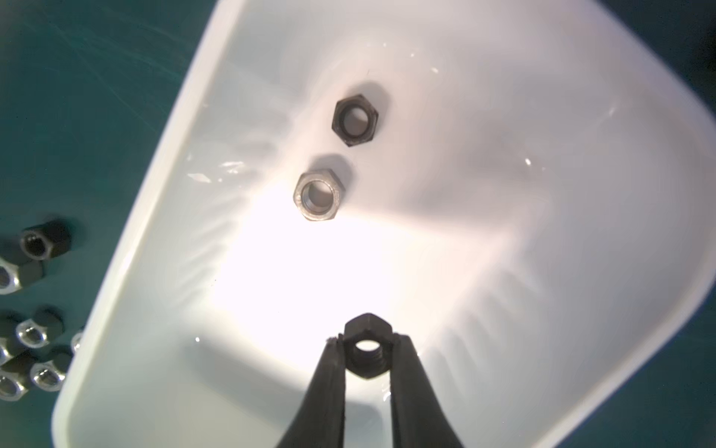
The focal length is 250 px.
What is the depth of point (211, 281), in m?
0.150
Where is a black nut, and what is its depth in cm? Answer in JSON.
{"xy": [369, 364], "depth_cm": 9.2}
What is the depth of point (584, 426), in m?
0.172
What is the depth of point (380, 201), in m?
0.137
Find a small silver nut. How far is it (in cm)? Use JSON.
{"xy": [319, 187], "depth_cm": 13.2}
